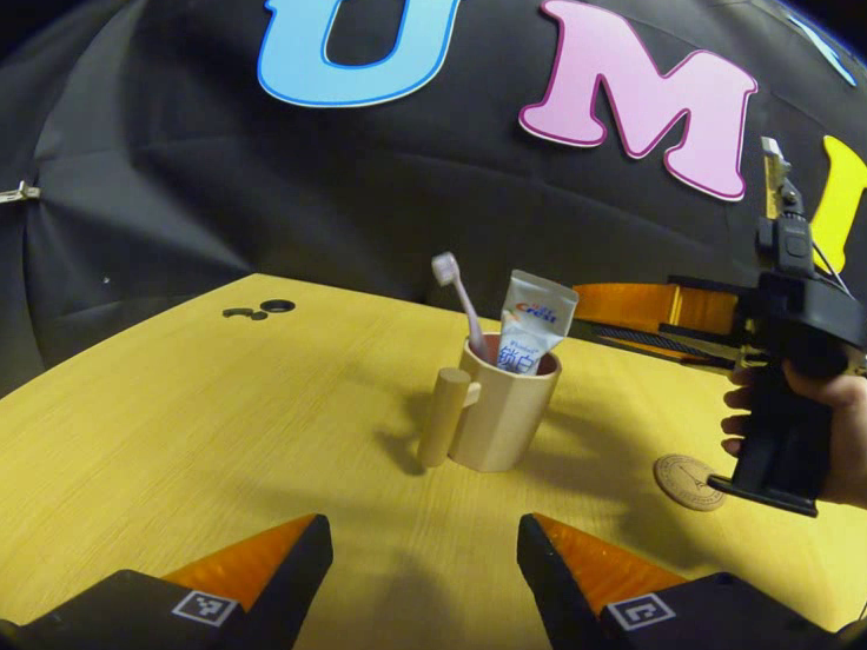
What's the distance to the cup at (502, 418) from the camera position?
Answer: 0.258 m
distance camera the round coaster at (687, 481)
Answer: 0.283 m
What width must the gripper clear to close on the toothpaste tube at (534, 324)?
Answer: 0.045 m
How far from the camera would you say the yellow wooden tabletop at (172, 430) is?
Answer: 0.254 m
